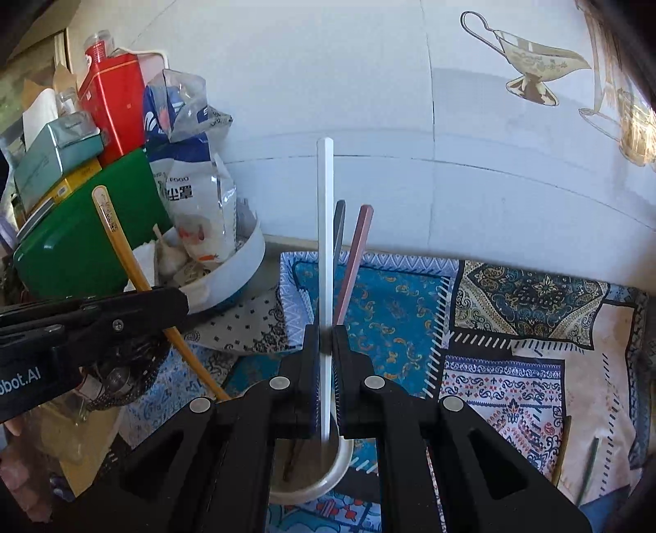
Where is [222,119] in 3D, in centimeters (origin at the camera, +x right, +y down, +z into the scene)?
(-9.7, -14.8, 20.2)

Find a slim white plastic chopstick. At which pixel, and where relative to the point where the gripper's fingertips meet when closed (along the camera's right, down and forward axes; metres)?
[326,230], offset (0.001, -0.054, -0.018)

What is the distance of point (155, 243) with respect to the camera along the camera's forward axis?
0.905 feet

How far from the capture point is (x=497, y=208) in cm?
21.1

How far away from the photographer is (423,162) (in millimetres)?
221

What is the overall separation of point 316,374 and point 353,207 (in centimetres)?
24.1

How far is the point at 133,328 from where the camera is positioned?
8.0cm

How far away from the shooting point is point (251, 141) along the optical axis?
0.932 feet

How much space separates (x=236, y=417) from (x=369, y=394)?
0.140 feet

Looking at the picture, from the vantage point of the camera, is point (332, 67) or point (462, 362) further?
point (462, 362)

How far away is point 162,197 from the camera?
258 mm

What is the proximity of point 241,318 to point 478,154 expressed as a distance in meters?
0.333

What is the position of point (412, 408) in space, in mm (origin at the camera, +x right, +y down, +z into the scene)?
(27, 41, 64)

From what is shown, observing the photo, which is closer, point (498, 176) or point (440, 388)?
point (498, 176)

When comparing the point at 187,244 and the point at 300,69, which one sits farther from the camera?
the point at 187,244

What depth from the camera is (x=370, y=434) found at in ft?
0.217

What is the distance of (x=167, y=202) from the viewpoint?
0.790 ft

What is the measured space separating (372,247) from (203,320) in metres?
0.237
